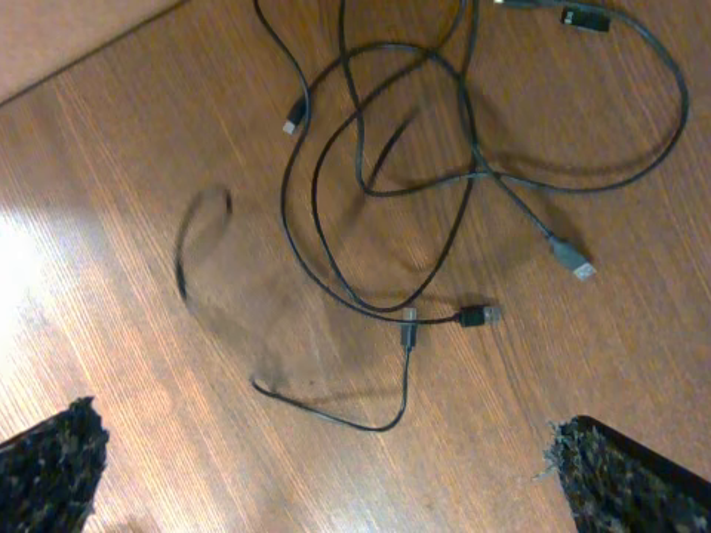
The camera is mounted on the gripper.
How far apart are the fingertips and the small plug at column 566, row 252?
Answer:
approximately 12.5 in
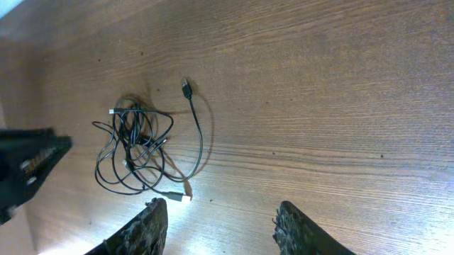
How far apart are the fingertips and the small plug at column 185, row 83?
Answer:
approximately 12.0 in
